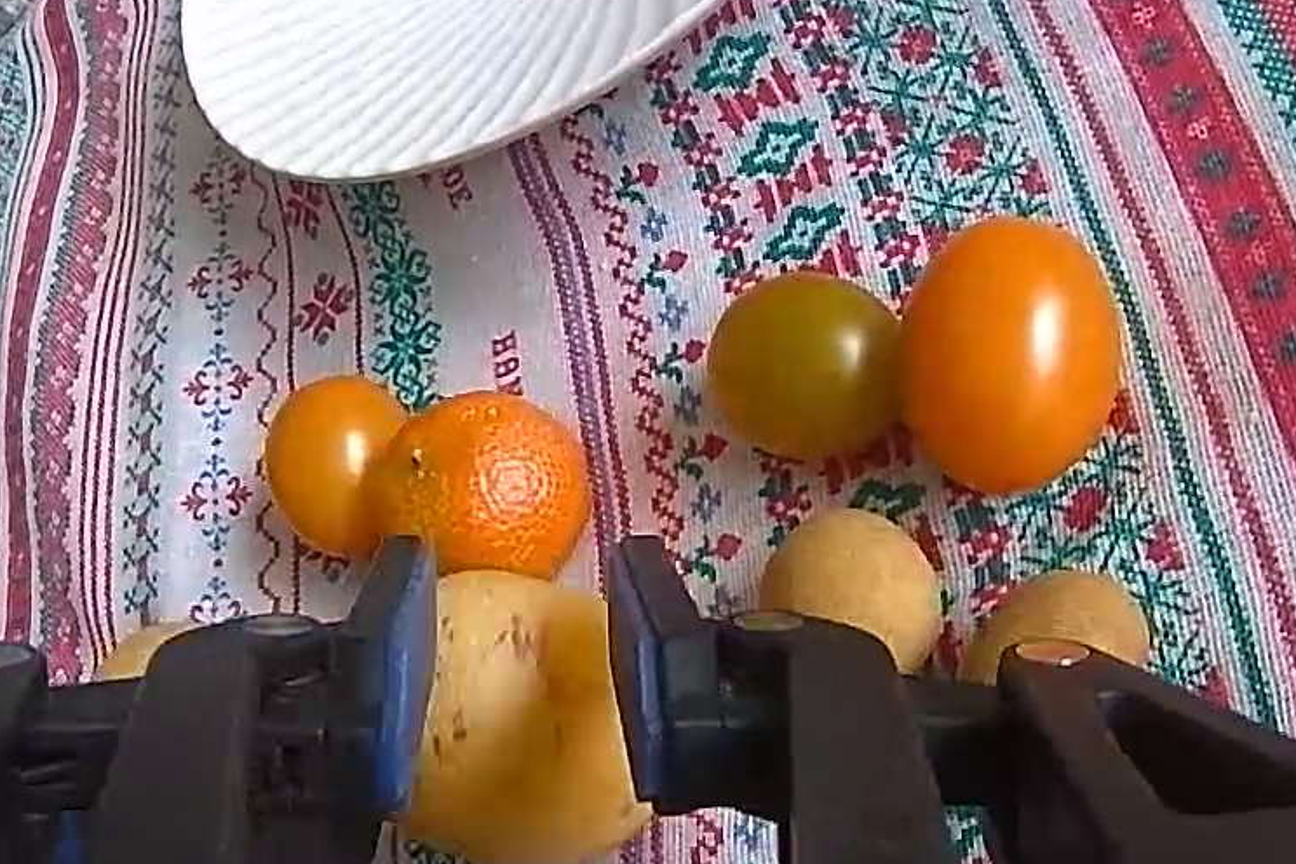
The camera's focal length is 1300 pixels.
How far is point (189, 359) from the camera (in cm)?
31.5
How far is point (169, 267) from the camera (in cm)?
33.8
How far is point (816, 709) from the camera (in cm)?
8.5
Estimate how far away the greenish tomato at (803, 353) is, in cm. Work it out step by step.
True span ≈ 2.9 cm
Endpoints: (803, 270), (803, 462)
Span in the image = 462 - 270 = 192 px
Distance = focal length * true span / span in the image = 1300 * 2.9 / 192 = 19.6 cm
